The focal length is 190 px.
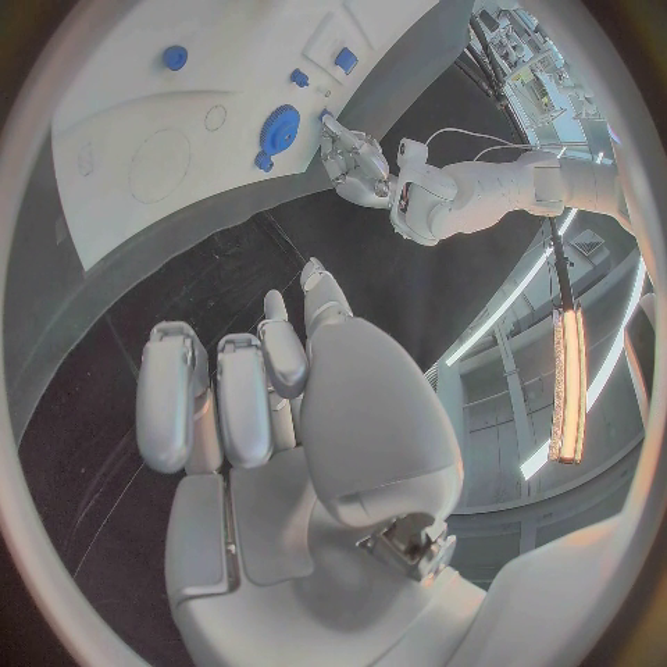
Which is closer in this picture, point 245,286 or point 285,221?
point 245,286

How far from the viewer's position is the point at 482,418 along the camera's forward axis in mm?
2107

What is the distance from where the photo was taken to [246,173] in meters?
0.213

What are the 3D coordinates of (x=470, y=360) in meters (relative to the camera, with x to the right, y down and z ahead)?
(2.229, 0.344, 2.406)

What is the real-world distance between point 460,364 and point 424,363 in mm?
1893

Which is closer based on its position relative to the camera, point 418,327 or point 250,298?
point 250,298

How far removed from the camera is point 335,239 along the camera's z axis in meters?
0.951

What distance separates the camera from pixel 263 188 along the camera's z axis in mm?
282

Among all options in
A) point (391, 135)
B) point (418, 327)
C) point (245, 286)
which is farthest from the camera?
point (418, 327)

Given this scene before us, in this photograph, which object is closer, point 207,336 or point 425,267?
point 207,336

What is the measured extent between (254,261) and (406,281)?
825 mm

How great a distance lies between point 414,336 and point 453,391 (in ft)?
5.588

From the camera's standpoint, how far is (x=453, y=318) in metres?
1.095

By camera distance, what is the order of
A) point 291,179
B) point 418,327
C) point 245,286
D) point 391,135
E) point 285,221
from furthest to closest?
point 418,327 > point 285,221 > point 245,286 > point 391,135 > point 291,179

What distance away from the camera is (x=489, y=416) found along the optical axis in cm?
202.5

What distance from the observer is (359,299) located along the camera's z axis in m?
1.094

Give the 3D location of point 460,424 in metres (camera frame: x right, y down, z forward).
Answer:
(1.942, 1.068, 2.196)

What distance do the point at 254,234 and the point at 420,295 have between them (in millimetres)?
961

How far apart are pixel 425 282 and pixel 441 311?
0.700ft

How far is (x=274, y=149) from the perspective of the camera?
19.7 centimetres

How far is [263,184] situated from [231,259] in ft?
1.786

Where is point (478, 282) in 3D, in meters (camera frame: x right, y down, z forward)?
(0.982, -0.261, 0.964)

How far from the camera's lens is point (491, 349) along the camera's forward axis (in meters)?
2.158
